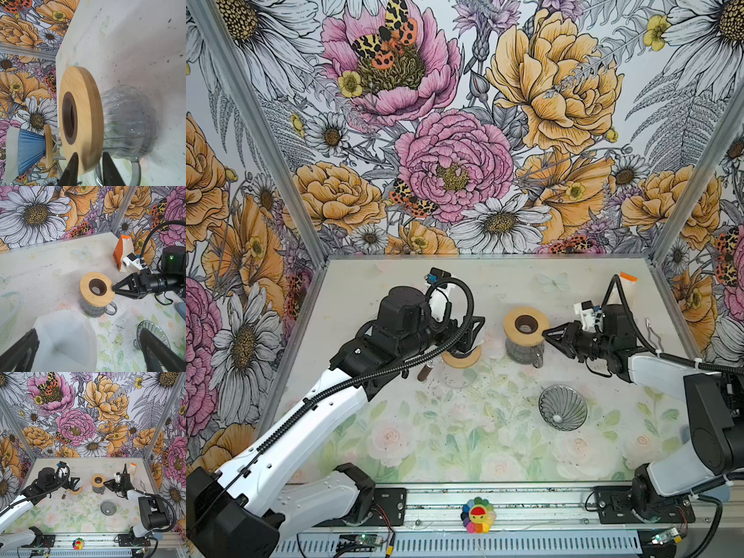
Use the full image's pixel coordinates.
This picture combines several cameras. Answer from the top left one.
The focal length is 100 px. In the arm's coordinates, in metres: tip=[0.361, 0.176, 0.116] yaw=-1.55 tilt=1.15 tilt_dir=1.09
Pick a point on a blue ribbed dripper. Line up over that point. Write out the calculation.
Blue ribbed dripper: at (29, 149)
Going straight down, the gripper lands at: (89, 158)
Gap right in the picture ~ -0.174 m
Gap up in the picture ~ -0.054 m, after correcting for the viewing angle (in raw pixels, the point is above the landing spot)
Picture right, in the arm's axes = (cos(yaw), sin(yaw)) = (cos(-1.55), sin(-1.55)) = (0.021, -1.000)
Picture up, in the arm's axes = (-sin(yaw), cos(yaw)) = (1.000, 0.021)
Move = gap right * picture right + gap up * picture up = -0.174 * (0.021, -1.000) + (-0.054) * (1.000, 0.021) = (-0.058, 0.173) m
Target = tip + move = (0.361, 0.176) + (-0.058, 0.173) = (0.303, 0.349) m
Distance to move = sqrt((-0.058)**2 + 0.173**2) = 0.182 m
Lined up before the move (within 0.02 m)? 0.182 >= 0.02, so no
